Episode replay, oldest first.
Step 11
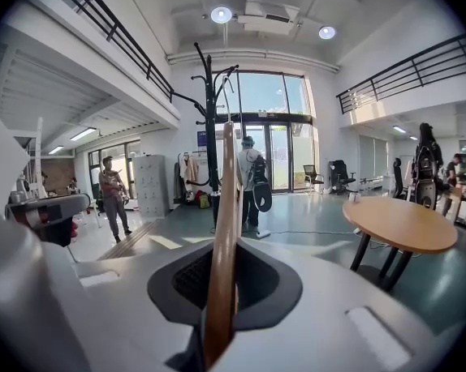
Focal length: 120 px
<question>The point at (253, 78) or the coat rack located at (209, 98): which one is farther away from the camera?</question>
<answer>point at (253, 78)</answer>
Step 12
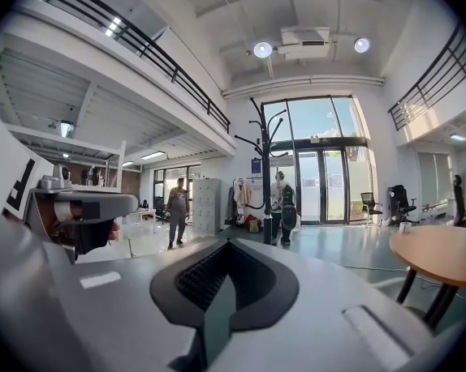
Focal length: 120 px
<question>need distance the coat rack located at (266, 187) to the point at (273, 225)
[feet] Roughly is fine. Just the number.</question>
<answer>8</answer>
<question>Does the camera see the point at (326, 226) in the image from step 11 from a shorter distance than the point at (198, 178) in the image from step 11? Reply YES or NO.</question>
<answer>YES</answer>
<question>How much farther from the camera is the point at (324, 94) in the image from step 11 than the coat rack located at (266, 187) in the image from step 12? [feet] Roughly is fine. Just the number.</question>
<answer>7</answer>
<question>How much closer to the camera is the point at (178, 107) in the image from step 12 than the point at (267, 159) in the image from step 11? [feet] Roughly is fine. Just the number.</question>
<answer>7</answer>
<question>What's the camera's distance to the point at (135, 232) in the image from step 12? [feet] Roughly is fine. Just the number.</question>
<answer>10</answer>
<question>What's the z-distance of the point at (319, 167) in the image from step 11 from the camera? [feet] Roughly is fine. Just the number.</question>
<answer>12</answer>
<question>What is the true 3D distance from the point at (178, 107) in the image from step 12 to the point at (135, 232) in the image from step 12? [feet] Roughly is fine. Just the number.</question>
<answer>12</answer>
